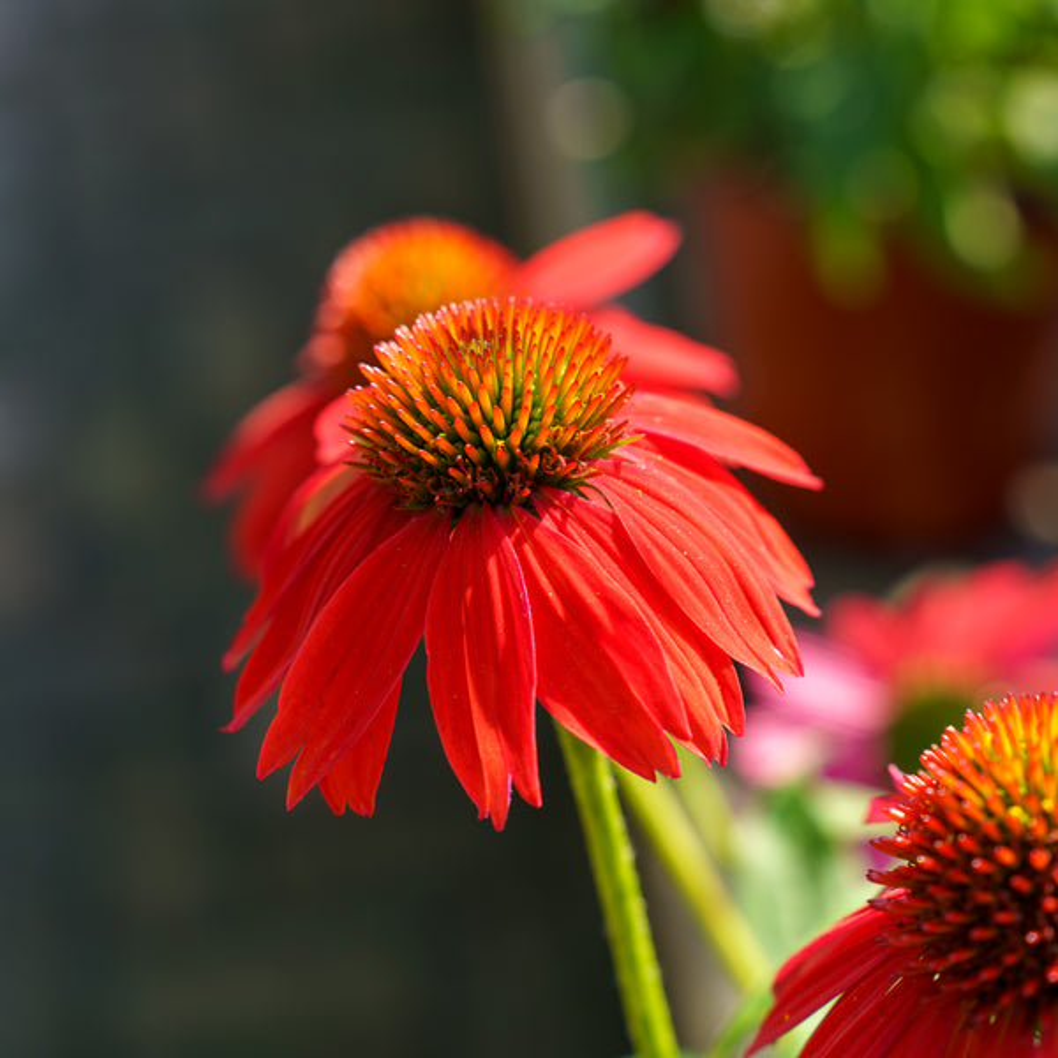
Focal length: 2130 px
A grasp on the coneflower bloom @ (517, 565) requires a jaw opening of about 0.07 m.
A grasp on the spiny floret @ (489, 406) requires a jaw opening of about 0.04 m.
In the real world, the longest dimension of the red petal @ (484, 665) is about 0.04 m.
